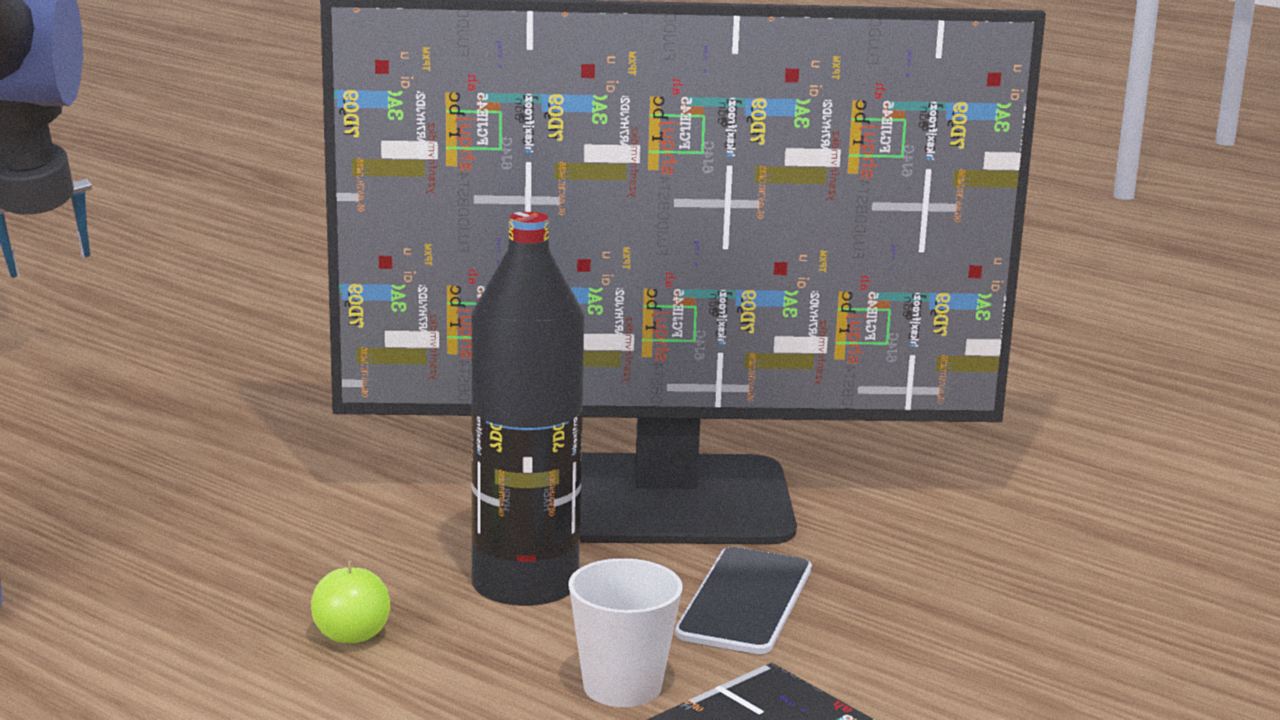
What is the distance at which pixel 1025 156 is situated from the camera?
5.400 feet

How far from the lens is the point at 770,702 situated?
137.6 centimetres

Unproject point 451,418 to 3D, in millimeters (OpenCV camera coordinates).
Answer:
(-184, 57, 1915)

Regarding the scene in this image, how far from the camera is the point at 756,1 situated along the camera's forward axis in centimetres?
391.8

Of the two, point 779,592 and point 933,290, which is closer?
point 779,592

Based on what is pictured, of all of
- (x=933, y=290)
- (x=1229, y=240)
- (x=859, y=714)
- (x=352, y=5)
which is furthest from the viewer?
(x=1229, y=240)

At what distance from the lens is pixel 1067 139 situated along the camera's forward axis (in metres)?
2.98

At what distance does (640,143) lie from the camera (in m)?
1.63

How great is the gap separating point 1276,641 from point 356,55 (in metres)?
0.87

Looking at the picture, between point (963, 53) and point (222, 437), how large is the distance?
77.6 centimetres

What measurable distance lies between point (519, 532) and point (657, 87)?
38.2 centimetres

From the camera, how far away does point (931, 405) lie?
1.73 meters

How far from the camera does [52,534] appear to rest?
1659 millimetres

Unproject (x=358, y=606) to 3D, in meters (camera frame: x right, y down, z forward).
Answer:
(-0.212, 0.185, 1.475)

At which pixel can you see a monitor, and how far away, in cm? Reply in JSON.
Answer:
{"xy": [684, 220], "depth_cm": 165.4}

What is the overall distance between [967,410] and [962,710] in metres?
0.36

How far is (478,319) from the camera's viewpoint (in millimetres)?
1501

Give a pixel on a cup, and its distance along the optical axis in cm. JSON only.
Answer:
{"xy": [624, 637], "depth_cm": 139.8}

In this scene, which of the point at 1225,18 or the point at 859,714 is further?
the point at 1225,18
